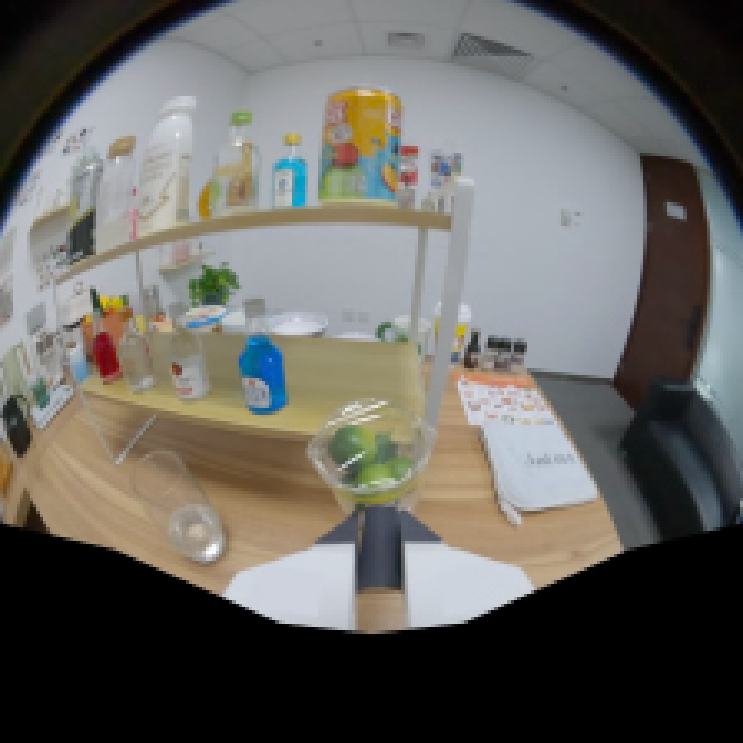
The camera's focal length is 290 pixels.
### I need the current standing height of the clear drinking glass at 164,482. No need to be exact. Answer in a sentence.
The clear drinking glass at 164,482 rises 0.14 metres from the tabletop.

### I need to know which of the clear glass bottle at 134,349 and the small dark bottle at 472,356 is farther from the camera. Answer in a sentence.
When the clear glass bottle at 134,349 and the small dark bottle at 472,356 are compared by camera distance, the farther is the small dark bottle.

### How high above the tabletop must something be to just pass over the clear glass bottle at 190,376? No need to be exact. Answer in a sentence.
Measured up from the tabletop, the highest point of the clear glass bottle at 190,376 is at 0.23 metres.

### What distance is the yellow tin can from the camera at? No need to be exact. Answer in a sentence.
Looking through the camera, the yellow tin can is about 0.14 metres away.

